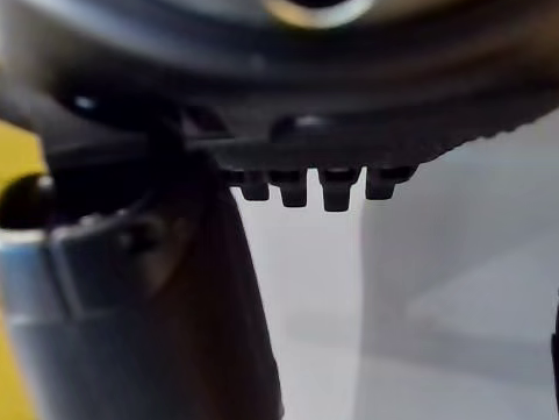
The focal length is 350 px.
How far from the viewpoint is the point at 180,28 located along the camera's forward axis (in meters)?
0.048

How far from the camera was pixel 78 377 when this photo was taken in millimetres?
48

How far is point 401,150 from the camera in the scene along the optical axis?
0.224 feet

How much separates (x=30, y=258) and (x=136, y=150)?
0.023 m

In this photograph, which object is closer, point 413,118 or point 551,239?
point 413,118

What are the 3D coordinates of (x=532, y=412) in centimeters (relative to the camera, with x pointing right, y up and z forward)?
(9.9, -7.9, 13.0)

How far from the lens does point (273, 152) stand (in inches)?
2.62

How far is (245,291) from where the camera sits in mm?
59

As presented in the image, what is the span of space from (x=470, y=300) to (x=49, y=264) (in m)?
0.154

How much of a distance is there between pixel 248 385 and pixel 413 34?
2.31 inches

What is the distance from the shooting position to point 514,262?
13.8 centimetres

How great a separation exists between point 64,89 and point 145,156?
0.015 metres

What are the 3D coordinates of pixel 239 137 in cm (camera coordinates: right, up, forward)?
(-0.7, 1.2, 6.0)

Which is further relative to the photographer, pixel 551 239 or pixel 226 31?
pixel 551 239

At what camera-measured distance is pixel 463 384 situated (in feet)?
0.478

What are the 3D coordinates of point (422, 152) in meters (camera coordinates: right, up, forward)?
(0.028, 0.011, 0.070)

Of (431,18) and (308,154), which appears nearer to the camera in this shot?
(431,18)

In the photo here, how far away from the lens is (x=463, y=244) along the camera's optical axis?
148 mm

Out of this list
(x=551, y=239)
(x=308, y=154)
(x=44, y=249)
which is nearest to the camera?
(x=44, y=249)

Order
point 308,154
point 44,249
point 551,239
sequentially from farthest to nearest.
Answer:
point 551,239
point 308,154
point 44,249

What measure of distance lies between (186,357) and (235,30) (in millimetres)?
45

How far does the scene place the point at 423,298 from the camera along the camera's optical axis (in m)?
0.155

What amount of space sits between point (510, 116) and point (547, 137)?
9.7 centimetres
